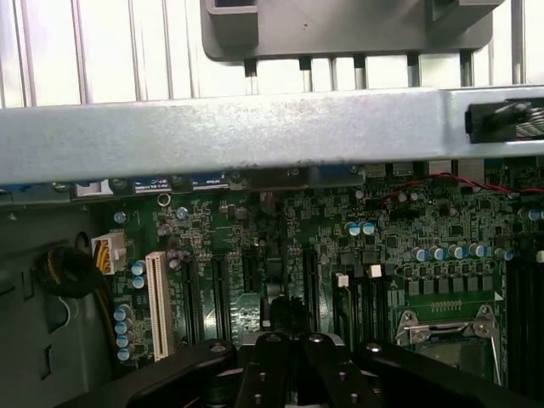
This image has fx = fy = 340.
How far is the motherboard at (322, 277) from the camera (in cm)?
23.6
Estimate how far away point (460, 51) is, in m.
0.243
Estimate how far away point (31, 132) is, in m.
0.072
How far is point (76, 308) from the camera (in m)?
0.185
